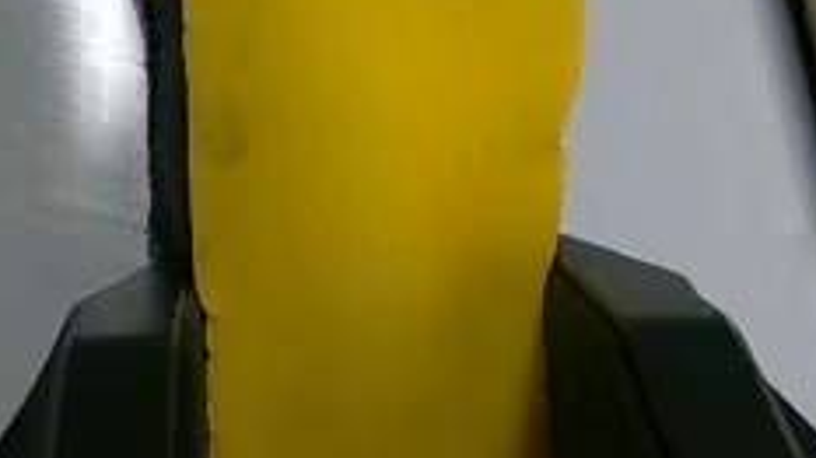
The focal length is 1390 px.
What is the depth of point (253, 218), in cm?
9.2
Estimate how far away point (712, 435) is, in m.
0.072
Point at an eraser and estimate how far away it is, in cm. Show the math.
Pixel: (383, 284)
Endpoints: (150, 171), (563, 192)
Span in pixels = √((563 - 150)² + (192 - 171)²) = 414 px
Real span ≈ 2.9 cm
Distance = focal length · real span / span in pixels = 1390 · 2.9 / 414 = 9.7 cm
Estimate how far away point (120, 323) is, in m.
0.084
